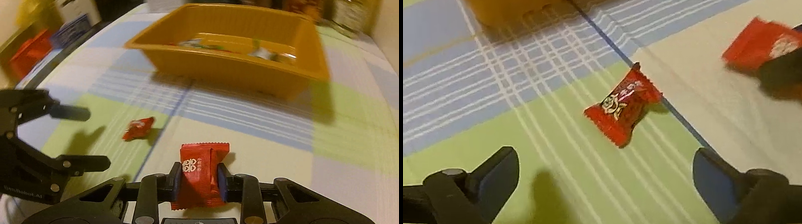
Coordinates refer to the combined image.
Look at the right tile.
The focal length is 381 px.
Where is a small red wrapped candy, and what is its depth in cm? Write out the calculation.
Pixel: (623, 105)
Edges: (601, 132), (652, 83)
Span in pixels = sqrt((652 - 601)^2 + (132 - 83)^2) = 71 px
True span ≈ 3.7 cm
Depth = focal length * true span / span in pixels = 381 * 3.7 / 71 = 19.9 cm
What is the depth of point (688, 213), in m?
0.167
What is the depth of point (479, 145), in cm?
19.5
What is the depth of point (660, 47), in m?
0.246
